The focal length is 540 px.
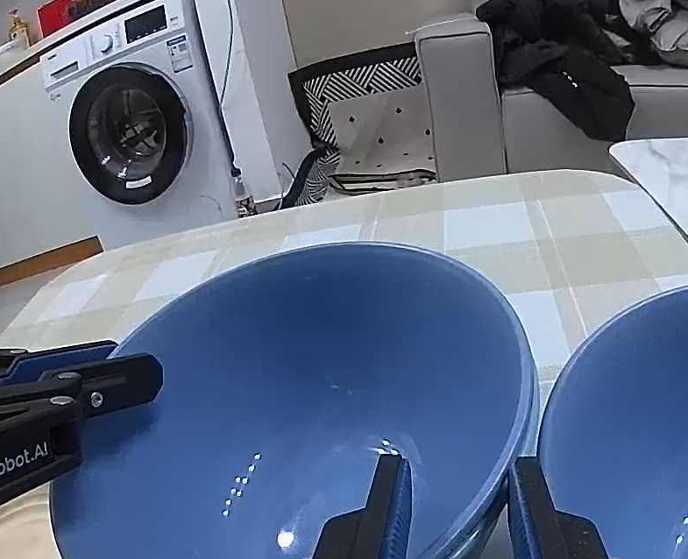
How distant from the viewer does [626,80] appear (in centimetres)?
134.3

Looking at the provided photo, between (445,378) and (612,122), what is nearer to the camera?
(445,378)

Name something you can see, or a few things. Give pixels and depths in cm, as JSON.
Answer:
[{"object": "washing machine", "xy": [128, 113], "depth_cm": 191.8}, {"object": "sofa", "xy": [649, 85], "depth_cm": 132.8}]

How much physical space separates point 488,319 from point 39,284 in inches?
102.68

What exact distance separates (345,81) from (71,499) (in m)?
2.365

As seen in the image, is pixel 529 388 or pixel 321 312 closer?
pixel 529 388

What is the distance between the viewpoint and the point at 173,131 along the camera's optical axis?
1.819m

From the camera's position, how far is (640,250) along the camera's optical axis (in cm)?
39.1

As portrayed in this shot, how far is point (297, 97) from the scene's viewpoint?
7.528 ft

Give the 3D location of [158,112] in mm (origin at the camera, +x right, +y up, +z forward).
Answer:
(-726, 638, 1902)

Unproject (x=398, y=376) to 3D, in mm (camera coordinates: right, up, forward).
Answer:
(23, -41, 225)

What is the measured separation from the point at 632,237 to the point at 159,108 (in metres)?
1.873

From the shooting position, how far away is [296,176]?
2.138 metres

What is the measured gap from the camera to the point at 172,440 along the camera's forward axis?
220 millimetres

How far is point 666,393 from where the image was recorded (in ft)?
0.612

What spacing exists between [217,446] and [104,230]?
2.162 meters

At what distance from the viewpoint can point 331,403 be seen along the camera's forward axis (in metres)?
0.244

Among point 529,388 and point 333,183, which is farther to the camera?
point 333,183
